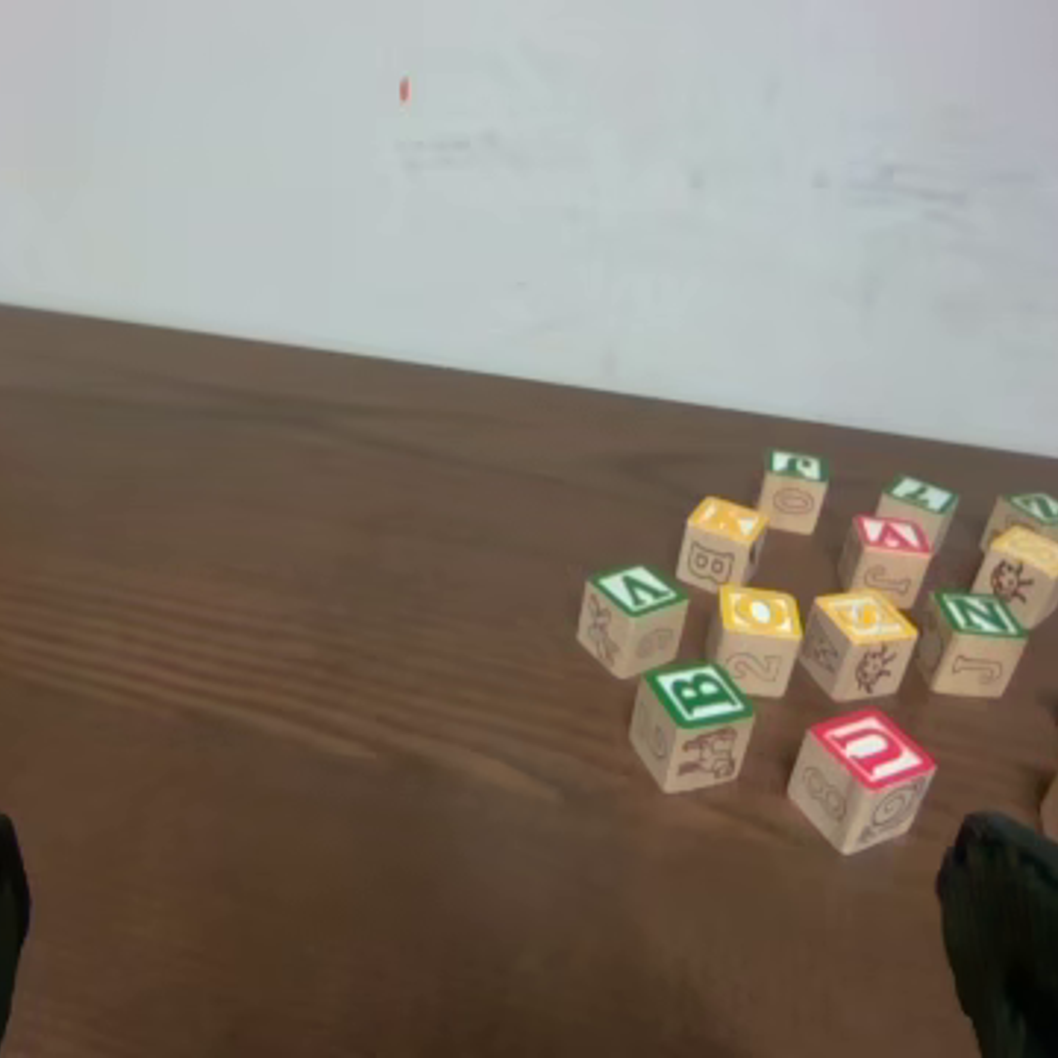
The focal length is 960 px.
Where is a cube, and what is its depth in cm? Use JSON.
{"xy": [865, 768], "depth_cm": 30.0}
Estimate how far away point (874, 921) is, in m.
0.29
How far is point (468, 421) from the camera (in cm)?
56.4
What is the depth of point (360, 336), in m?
0.64
